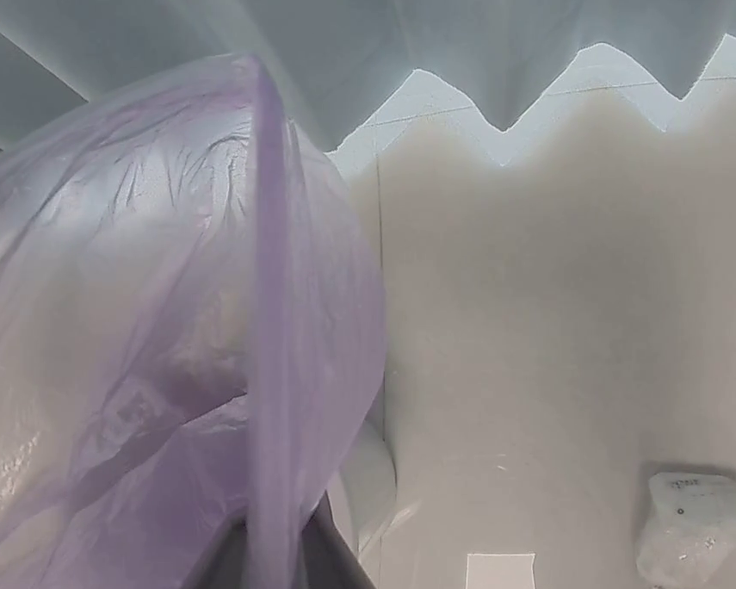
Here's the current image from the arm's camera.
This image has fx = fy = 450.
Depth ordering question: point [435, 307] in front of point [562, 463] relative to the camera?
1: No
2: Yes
1: No

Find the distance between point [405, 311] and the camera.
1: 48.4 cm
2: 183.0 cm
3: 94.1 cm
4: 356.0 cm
1: 48.4 cm

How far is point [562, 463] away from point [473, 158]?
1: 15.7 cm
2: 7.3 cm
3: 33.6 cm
3: 33.6 cm

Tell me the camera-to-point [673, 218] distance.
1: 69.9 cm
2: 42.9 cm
2: 42.9 cm

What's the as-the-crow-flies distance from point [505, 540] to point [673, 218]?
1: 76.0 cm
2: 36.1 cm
2: 36.1 cm

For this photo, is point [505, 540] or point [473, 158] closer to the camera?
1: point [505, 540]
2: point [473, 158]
1: point [505, 540]

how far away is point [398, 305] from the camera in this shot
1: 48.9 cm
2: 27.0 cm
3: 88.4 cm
1: 48.9 cm

